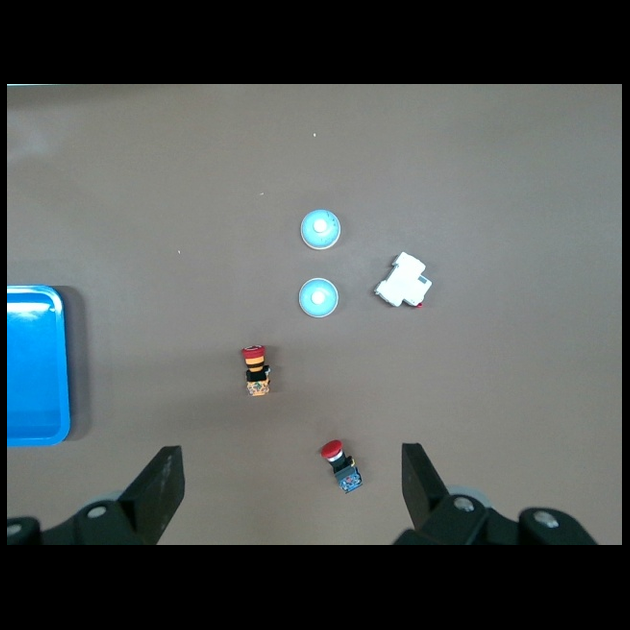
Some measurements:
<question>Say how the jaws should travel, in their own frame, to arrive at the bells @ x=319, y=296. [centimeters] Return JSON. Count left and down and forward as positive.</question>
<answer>{"left_cm": -2.0, "down_cm": -4.1, "forward_cm": 42.8}</answer>
